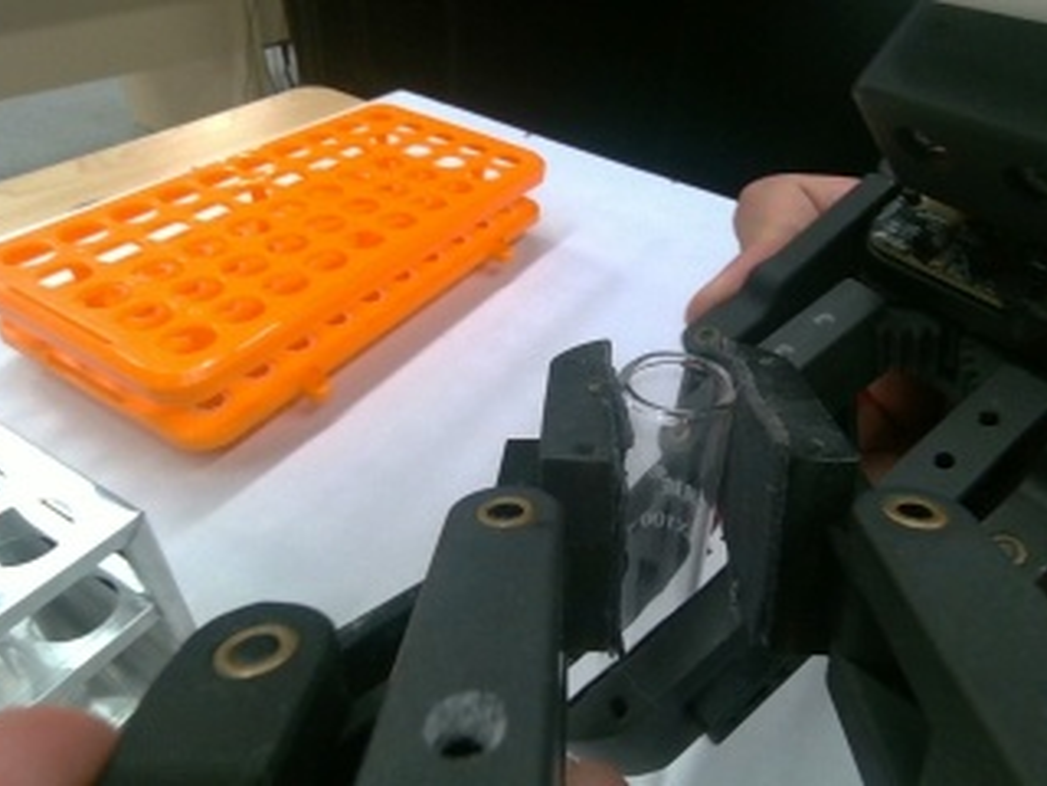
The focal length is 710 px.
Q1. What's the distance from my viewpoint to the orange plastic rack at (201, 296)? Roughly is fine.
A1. Looks like 0.28 m.

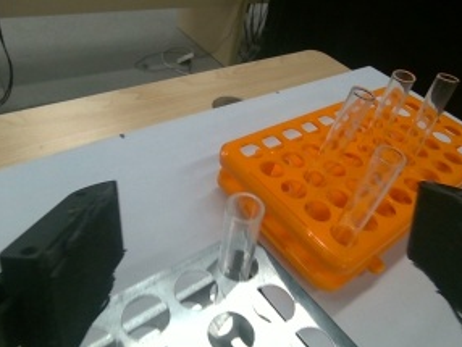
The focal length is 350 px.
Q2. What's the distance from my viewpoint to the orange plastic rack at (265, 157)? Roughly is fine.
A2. Looks like 0.25 m.

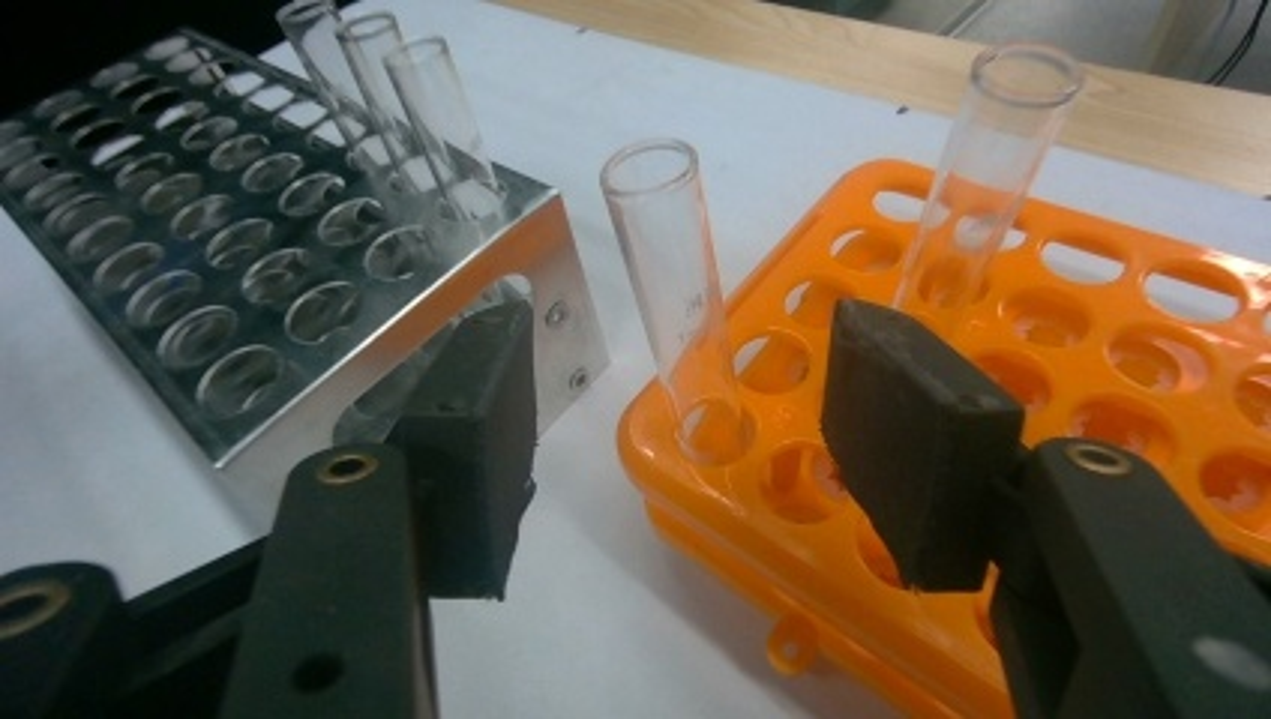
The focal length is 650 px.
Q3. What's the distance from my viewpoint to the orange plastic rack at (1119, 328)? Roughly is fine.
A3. Looks like 0.14 m.

